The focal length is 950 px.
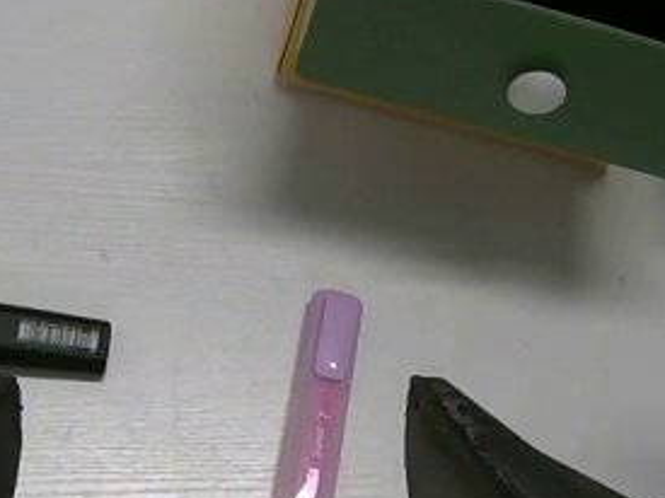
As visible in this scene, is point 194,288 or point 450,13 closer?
point 450,13

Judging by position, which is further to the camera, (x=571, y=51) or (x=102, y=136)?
(x=102, y=136)

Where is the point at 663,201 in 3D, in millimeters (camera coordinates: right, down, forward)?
(174, -24, 521)

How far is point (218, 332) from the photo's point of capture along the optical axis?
417 millimetres

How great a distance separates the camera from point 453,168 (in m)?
0.49

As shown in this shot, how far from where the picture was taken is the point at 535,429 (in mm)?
436

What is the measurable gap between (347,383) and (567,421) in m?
0.11

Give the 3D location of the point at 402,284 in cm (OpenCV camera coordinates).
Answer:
(3.2, 1.7, 45.4)

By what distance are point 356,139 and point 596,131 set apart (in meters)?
0.13

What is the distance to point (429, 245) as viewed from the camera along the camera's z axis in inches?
18.45

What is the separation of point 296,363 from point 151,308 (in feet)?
0.23

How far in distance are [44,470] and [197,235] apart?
0.13 metres

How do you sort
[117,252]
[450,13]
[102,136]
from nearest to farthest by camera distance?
1. [450,13]
2. [117,252]
3. [102,136]

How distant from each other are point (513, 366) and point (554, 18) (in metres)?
0.17

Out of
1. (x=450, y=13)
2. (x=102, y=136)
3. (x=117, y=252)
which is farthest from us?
(x=102, y=136)

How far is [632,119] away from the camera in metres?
0.39

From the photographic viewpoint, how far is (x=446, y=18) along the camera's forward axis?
35.4cm

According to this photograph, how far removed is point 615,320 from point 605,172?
3.46 inches

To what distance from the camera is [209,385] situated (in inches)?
15.88

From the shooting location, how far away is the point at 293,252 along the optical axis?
0.45 m

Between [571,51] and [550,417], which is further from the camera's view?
[550,417]

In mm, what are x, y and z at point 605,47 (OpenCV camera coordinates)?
(98, -73, 358)

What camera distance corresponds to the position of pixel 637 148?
407mm
